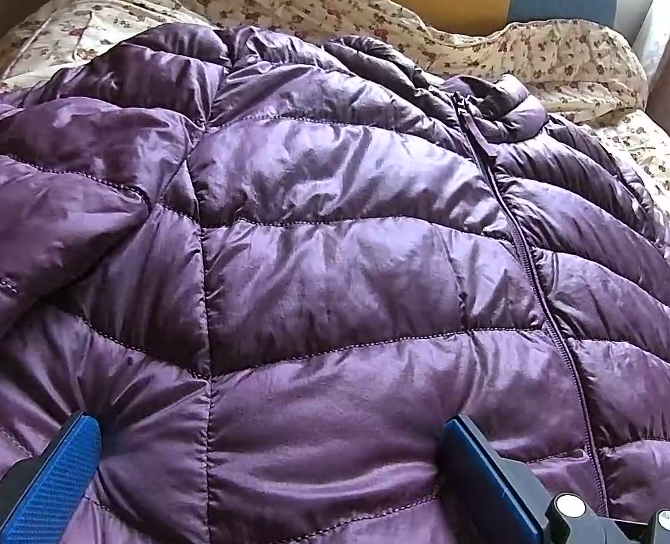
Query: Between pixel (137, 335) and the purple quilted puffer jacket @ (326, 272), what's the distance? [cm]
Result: 6.3 centimeters or so.
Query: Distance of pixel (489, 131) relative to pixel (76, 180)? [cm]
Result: 24.7 centimeters or so.
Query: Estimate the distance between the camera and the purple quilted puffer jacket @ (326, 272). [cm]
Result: Approximately 13.4 centimeters.
